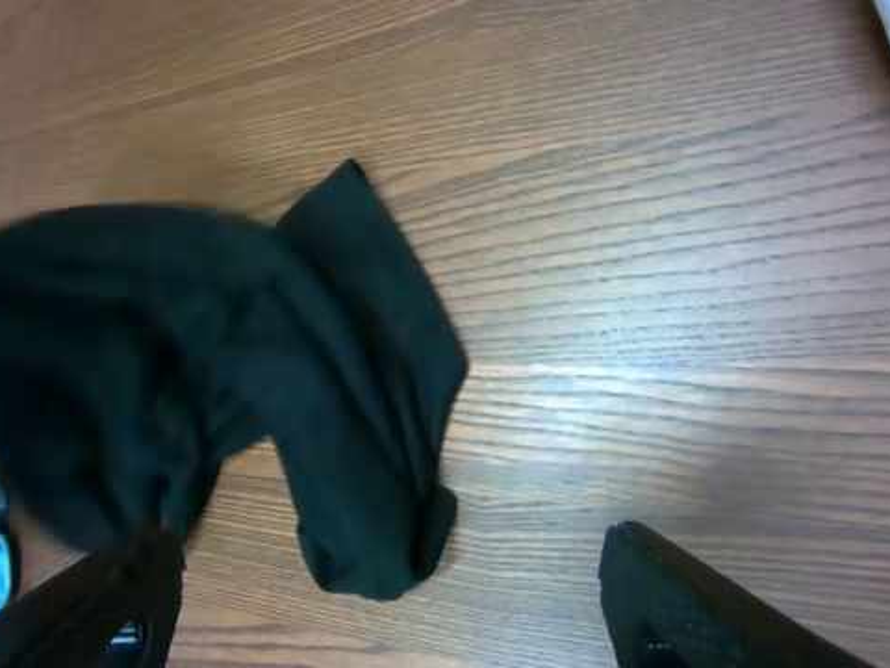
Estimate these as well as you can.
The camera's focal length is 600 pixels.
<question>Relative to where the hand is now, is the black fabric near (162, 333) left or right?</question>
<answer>left</answer>
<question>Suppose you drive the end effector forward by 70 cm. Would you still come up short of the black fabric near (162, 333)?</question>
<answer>no</answer>
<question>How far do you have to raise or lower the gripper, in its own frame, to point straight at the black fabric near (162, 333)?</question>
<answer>10.5 cm down</answer>
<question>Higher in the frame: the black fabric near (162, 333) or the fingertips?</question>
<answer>the black fabric near (162, 333)</answer>
